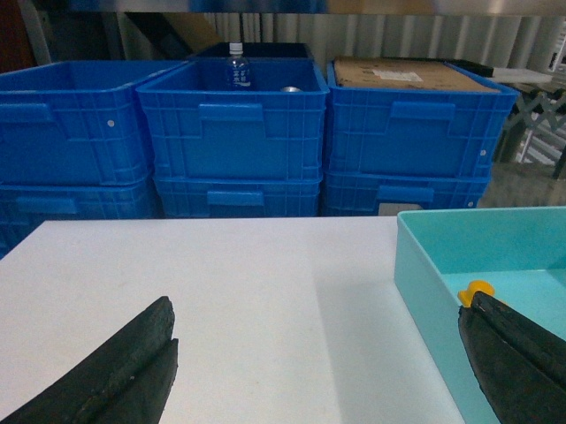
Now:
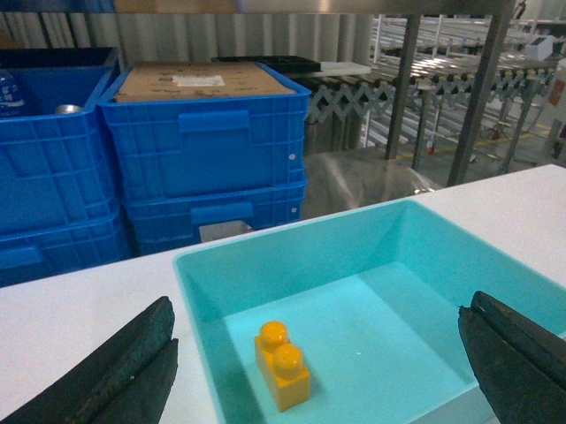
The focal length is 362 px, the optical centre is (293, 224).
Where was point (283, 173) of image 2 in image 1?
[470, 167]
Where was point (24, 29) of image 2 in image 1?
[227, 27]
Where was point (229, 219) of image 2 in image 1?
[409, 201]
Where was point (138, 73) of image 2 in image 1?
[342, 65]
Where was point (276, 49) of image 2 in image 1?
[441, 52]
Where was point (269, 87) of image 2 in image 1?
[468, 86]
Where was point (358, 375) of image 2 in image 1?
hidden
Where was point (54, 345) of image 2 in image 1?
[282, 266]
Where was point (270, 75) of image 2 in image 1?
[464, 75]
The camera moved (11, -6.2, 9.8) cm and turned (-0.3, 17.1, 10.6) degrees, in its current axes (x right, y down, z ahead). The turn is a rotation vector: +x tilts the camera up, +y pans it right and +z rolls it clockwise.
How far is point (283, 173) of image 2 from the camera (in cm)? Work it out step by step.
Match in image 1: (470, 167)
Lens distortion: small
Corrected for the turn = (470, 167) rotated by (0.3, -17.1, -10.6) degrees = (339, 151)
Shift in x = 339 - 283 = 56 px
Pixels from centre = 339 - 293 = 46 px
Depth = (focal length * move right - pixels from centre * move ahead) / shift = (362 * 11 - 46 * 9.8) / 56 = (3982 - 450.8) / 56 = 3531.2 / 56 = 63.1 cm
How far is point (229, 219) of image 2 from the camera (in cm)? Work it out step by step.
Match in image 1: (409, 201)
Lens distortion: small
Corrected for the turn = (409, 201) rotated by (0.3, -17.1, -10.6) degrees = (292, 190)
Shift in x = 292 - 229 = 63 px
Pixels from centre = 292 - 293 = -1 px
Depth = (focal length * move right - pixels from centre * move ahead) / shift = (362 * 11 - (-1) * 9.8) / 63 = (3982 - (-9.8)) / 63 = 3991.8 / 63 = 63.4 cm
